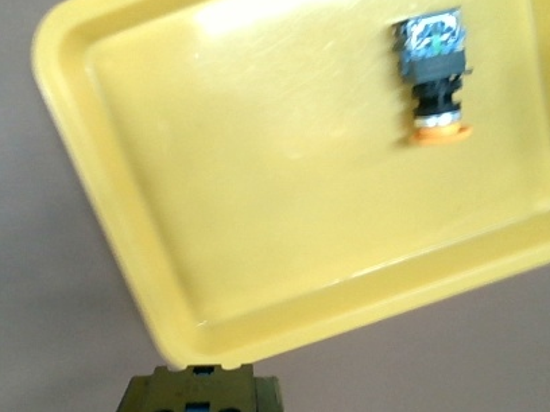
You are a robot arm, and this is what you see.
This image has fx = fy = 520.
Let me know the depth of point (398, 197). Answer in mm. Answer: 377 millimetres
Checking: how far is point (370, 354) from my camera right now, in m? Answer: 0.409 metres
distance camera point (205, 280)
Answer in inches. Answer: 14.9 inches
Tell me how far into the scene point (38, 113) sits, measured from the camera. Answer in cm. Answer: 33.1 centimetres
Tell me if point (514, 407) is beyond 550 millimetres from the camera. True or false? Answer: false
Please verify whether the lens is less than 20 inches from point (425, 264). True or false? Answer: true
